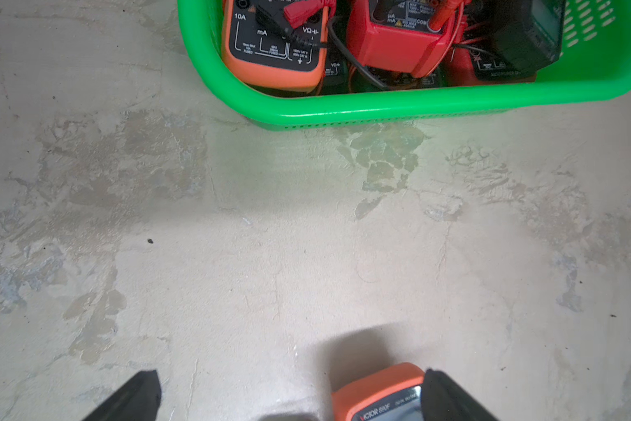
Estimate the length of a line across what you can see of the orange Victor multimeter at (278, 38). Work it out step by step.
Actual size ≈ 7.0 cm
Edge pixels: (222, 37), (326, 40)
Size in pixels = √((326 − 222)² + (40 − 37)²) = 104 px
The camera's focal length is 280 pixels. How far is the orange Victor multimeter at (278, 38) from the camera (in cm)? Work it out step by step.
Depth = focal length × actual size / size in pixels = 280 × 7.0 / 104 = 18.8 cm
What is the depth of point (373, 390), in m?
0.208
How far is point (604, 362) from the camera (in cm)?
29.1
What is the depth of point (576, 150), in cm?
31.6
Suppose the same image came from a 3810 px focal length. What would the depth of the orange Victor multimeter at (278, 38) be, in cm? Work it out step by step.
Depth = focal length × actual size / size in pixels = 3810 × 7.0 / 104 = 256.4 cm
